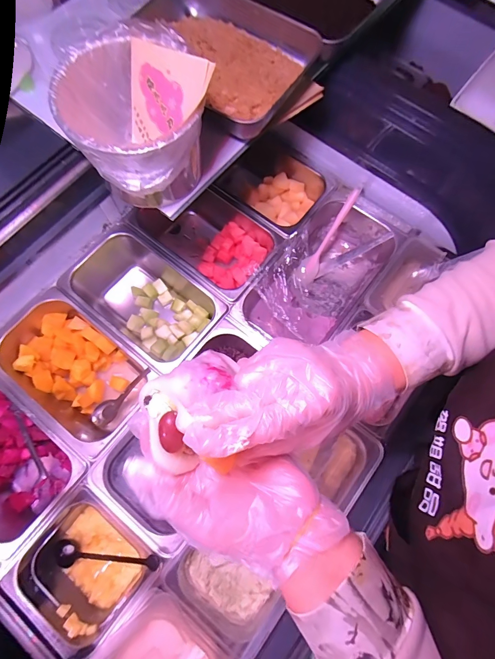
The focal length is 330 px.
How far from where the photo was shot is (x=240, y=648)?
0.437 meters

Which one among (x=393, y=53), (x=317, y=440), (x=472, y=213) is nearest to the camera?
(x=317, y=440)

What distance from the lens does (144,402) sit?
26.0 cm

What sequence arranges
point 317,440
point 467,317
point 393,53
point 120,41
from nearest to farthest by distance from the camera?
point 317,440
point 467,317
point 120,41
point 393,53

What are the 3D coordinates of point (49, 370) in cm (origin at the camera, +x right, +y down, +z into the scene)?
(-34.4, 7.2, 58.1)

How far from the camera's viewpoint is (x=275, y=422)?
0.219 m

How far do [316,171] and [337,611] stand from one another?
0.671m

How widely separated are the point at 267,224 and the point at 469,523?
505mm

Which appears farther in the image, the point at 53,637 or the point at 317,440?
the point at 53,637

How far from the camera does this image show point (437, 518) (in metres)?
0.274

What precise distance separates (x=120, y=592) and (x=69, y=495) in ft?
0.595

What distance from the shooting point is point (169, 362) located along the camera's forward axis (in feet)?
1.764

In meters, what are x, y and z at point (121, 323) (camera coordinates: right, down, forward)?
(-0.243, -0.012, 0.648)

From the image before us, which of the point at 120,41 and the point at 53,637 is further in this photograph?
the point at 53,637

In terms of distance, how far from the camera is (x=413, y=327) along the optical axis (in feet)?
0.947

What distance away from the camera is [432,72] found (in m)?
0.719

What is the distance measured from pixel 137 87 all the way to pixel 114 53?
0.038 meters

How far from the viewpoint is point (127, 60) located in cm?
37.8

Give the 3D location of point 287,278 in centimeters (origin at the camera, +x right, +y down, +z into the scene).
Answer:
(7.4, -9.6, 62.0)

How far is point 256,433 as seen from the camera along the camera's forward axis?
215mm

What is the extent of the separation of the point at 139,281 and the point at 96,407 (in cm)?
25.0

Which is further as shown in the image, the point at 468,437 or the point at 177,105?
the point at 177,105

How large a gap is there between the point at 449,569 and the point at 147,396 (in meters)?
0.254
